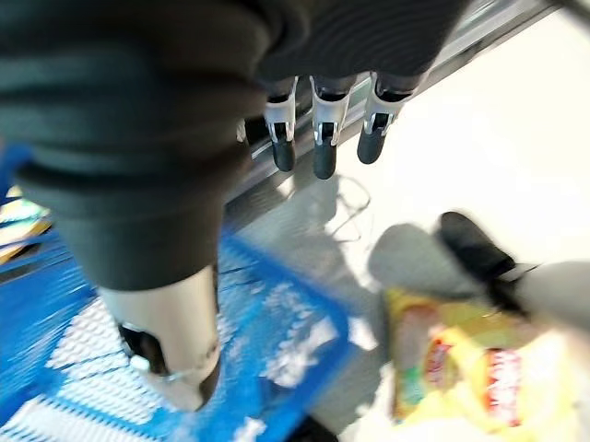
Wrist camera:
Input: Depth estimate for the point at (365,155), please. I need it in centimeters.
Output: 19.9 centimeters
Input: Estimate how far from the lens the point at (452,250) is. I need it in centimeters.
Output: 54.6 centimeters
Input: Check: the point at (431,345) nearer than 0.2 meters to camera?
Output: no
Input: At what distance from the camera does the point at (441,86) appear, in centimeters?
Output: 59.0 centimeters
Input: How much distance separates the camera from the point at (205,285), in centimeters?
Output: 9.4 centimeters
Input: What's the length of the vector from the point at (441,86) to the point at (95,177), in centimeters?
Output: 70.5 centimeters
